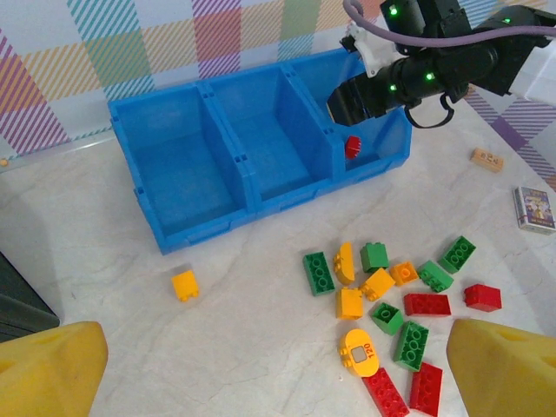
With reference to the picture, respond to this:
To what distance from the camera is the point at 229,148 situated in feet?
1.666

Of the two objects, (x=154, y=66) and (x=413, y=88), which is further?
(x=154, y=66)

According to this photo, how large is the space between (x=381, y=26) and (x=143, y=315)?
80.4 centimetres

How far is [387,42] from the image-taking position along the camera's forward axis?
461 millimetres

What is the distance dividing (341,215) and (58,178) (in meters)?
0.494

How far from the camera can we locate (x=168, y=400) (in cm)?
44.6

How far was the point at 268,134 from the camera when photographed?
666 millimetres

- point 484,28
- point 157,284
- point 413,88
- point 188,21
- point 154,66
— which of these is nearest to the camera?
point 484,28

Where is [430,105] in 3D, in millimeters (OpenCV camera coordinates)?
(358, -237, 770)

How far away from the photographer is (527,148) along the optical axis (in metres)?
0.779

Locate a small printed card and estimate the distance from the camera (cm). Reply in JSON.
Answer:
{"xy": [534, 208], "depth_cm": 64.4}

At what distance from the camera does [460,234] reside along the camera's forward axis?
61.8cm

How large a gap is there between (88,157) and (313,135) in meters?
0.399

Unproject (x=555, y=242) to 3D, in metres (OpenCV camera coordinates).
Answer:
(0.531, 0.062, 0.634)

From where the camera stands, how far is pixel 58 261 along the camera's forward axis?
514 mm

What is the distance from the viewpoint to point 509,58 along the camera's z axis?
32.2cm

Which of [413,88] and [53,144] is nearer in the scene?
[413,88]

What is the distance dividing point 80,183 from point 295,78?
0.412 m
